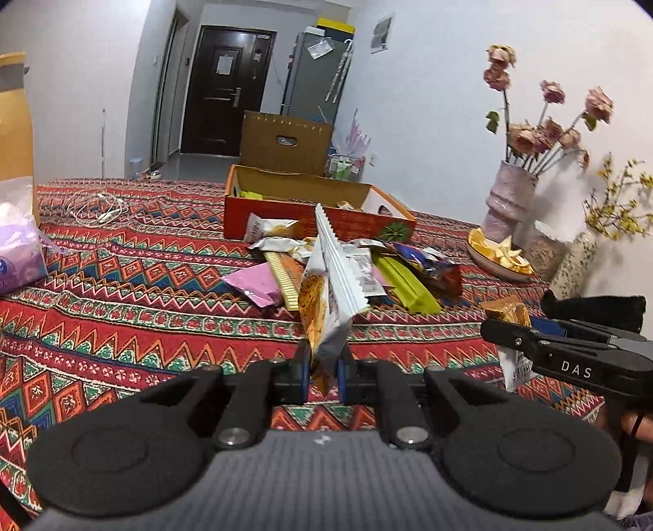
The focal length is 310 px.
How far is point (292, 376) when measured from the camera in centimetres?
9.4

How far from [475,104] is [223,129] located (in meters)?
4.076

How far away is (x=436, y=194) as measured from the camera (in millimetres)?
1285

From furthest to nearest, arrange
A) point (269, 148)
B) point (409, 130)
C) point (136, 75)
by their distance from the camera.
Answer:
1. point (136, 75)
2. point (409, 130)
3. point (269, 148)

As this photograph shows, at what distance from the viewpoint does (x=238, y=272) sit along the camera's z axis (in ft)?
1.137

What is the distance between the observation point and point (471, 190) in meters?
1.060

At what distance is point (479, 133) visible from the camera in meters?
0.999

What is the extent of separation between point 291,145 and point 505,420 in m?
1.306

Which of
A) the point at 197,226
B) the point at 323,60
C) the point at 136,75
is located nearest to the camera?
the point at 197,226

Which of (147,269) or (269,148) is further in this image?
(269,148)

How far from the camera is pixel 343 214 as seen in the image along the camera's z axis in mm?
469

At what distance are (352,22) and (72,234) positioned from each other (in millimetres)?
3497

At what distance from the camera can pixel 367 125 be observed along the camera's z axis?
2088 mm

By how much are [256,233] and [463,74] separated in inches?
49.25

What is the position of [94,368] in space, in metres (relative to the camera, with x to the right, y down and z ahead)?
(-0.199, 0.084, 0.197)

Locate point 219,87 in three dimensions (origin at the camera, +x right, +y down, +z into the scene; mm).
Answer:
(-1568, -2749, 3749)

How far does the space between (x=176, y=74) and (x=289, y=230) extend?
410.7 cm

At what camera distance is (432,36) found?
1.225m

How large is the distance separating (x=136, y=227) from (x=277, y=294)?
0.912 feet

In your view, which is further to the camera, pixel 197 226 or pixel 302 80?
pixel 302 80

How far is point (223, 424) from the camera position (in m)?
0.063

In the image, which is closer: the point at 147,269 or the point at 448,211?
the point at 147,269

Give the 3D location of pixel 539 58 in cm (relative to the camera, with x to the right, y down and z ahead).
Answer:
(72.2, -71.8, 63.6)
